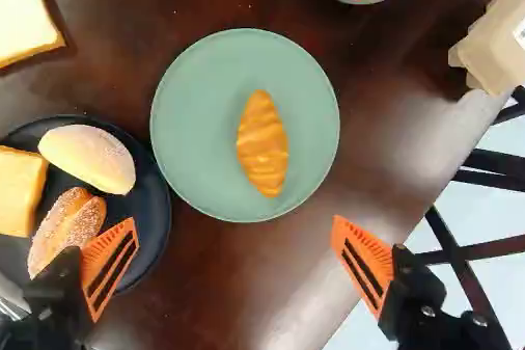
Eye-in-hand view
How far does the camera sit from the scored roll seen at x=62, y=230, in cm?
28.8 cm.

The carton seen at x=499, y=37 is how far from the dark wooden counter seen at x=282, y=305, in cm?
45.5 cm.

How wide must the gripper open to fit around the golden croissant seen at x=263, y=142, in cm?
6.6 cm.

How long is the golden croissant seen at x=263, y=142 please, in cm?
13.7 cm.

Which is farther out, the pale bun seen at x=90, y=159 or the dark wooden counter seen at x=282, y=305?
The dark wooden counter.

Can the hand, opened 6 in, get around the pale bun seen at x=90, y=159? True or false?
True.

